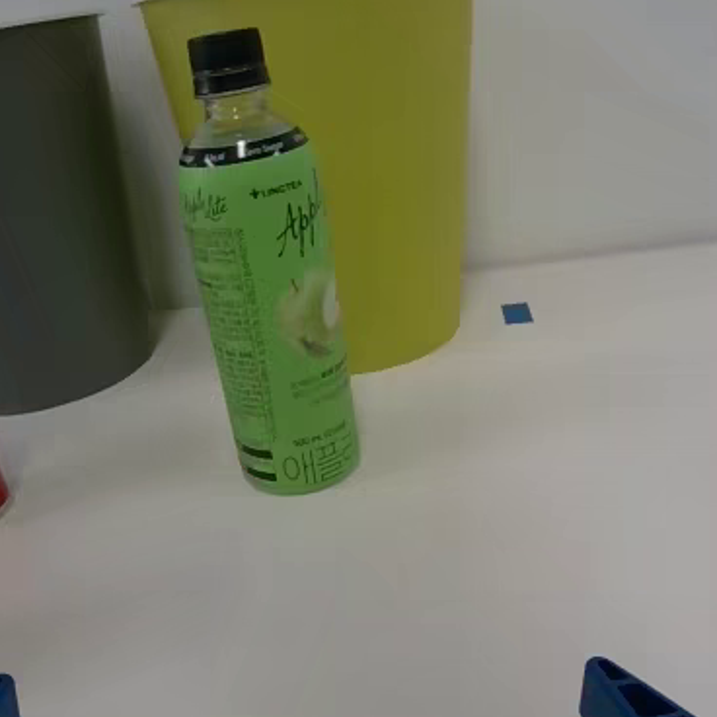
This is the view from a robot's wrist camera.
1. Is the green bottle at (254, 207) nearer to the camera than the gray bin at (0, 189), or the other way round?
The green bottle
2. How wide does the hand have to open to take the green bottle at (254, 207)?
Approximately 5.9 cm
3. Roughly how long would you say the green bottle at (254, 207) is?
Approximately 20.4 cm
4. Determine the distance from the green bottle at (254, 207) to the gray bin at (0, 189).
Approximately 22.1 cm
